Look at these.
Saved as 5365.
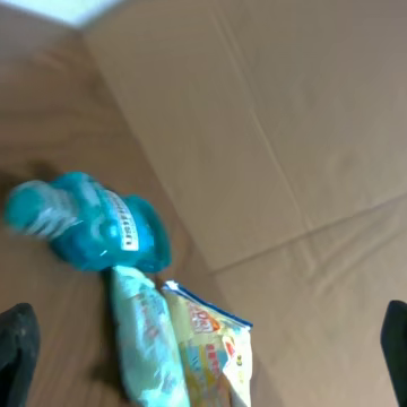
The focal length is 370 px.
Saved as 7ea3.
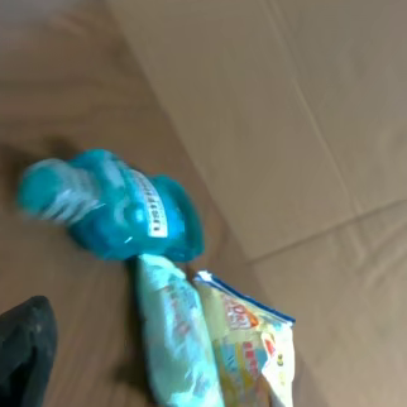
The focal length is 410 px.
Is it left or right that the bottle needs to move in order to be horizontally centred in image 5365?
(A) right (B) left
A
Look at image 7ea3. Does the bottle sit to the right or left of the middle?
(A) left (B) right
A
